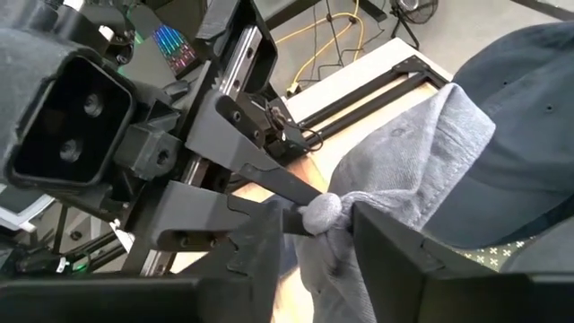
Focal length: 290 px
<question>What forward advance puts the fingertips level with the hat seen at (421, 153)? (in meters) A rough figure will do. Format: JSON</question>
<answer>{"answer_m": 0.03}</answer>
<question>Would lining up on the hat seen at (421, 153) mean heading right? Format: JSON</question>
<answer>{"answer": true}</answer>
